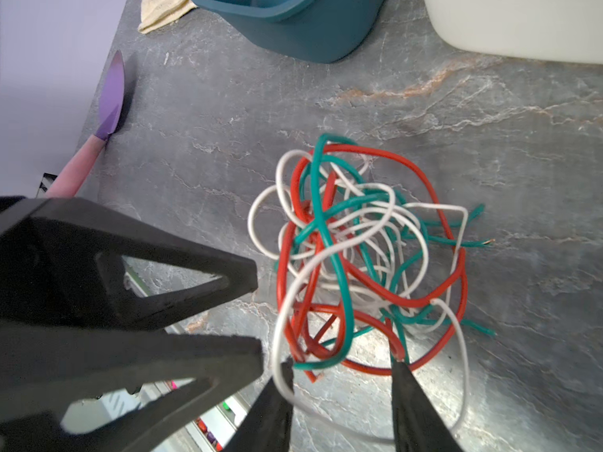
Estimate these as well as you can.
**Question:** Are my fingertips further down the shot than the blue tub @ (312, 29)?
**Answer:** Yes.

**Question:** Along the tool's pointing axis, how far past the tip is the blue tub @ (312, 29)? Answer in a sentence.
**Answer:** Measured along the approach axis, the fingertips are short of the blue tub by 146 millimeters.

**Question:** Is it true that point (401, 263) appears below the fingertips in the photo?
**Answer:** No.

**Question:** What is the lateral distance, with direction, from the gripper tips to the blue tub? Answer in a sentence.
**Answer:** The arm's lateral step to align the jaws with the blue tub is 16 millimeters to the left.

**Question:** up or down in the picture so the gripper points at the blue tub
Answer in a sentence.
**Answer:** In the gripper's camera frame, the direction toward the blue tub is up.

